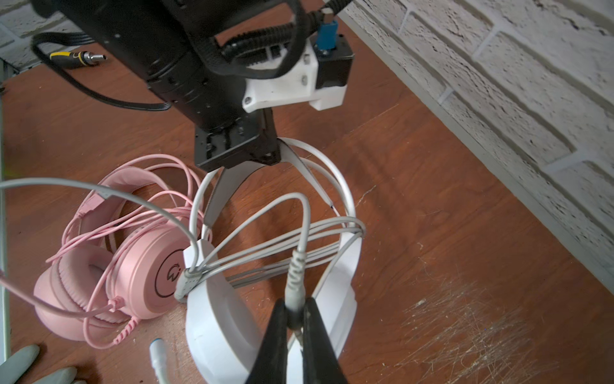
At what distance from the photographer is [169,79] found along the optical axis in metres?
0.143

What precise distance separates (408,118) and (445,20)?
0.136 metres

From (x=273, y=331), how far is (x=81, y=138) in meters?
0.532

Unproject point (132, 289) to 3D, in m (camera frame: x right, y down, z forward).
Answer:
(-0.160, 0.095, 0.213)

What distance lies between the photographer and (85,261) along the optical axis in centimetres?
24.3

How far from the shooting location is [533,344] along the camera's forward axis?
25.0cm

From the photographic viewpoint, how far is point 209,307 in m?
0.162

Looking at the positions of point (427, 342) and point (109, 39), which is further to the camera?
point (427, 342)

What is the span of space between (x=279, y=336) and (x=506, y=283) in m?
0.347

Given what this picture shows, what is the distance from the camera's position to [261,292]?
0.291 m

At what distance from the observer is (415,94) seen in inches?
15.07

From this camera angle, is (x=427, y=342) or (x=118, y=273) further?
(x=427, y=342)

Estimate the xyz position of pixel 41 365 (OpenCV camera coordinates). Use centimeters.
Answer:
(-33.0, 22.0, 28.1)

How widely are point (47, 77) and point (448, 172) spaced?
2.676ft

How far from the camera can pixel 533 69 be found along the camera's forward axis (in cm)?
26.5

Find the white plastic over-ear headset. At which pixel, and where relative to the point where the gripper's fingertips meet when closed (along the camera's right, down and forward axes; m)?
[213,316], offset (-0.058, 0.038, 0.064)

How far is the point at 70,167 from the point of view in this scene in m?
0.385

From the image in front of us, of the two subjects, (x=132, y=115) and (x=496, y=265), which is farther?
(x=132, y=115)
